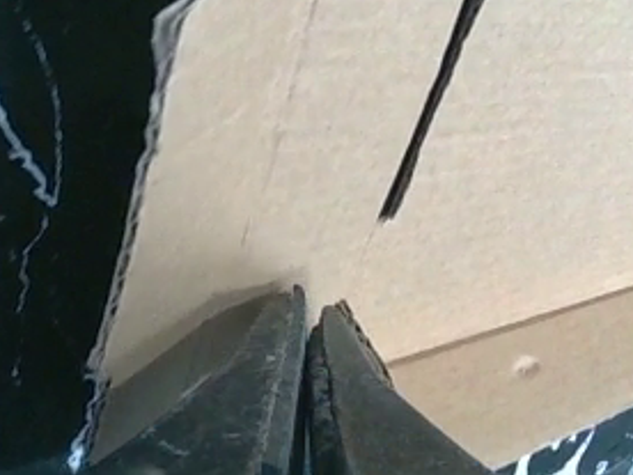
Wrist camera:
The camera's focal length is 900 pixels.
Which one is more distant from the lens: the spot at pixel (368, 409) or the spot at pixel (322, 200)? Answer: spot at pixel (322, 200)
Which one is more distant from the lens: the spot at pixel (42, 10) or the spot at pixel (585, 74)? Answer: spot at pixel (585, 74)
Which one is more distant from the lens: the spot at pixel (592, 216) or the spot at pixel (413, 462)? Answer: spot at pixel (592, 216)
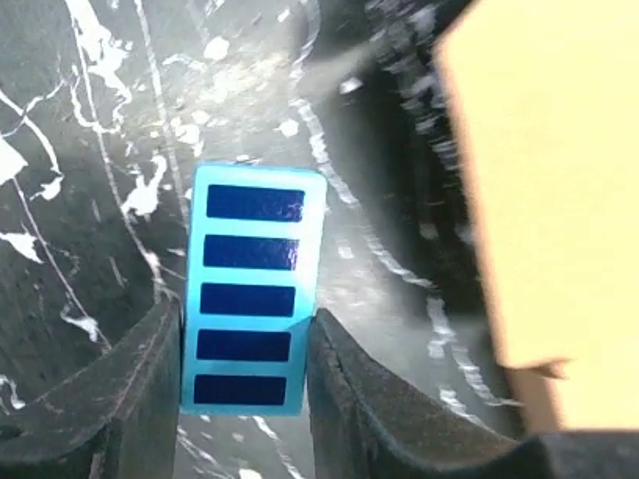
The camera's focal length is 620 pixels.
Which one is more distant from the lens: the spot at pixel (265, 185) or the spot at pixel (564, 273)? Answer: spot at pixel (564, 273)
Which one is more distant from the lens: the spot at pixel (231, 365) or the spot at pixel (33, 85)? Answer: spot at pixel (33, 85)
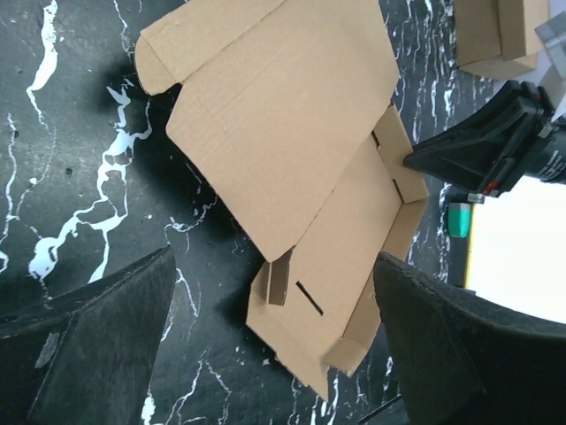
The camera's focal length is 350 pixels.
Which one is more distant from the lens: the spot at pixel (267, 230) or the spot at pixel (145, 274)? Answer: spot at pixel (267, 230)
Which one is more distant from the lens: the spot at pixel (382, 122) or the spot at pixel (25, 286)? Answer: spot at pixel (382, 122)
